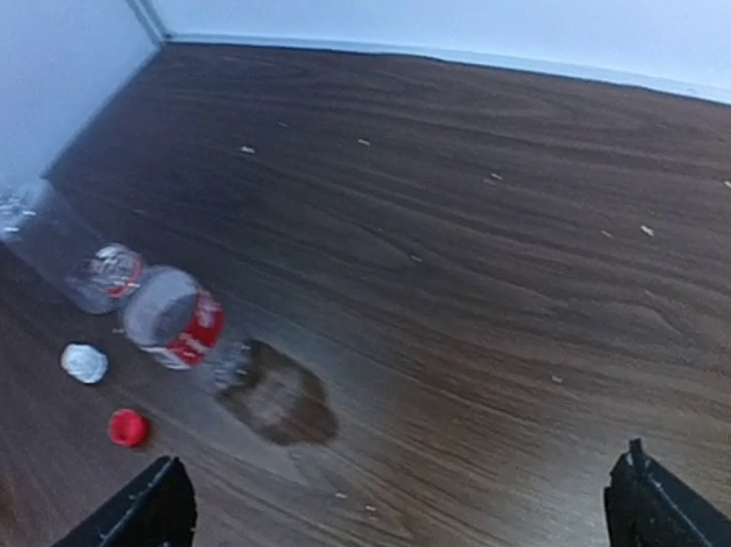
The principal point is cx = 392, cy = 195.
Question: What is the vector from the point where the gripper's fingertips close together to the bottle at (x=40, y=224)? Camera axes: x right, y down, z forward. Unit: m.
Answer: (-0.305, -0.030, 0.323)

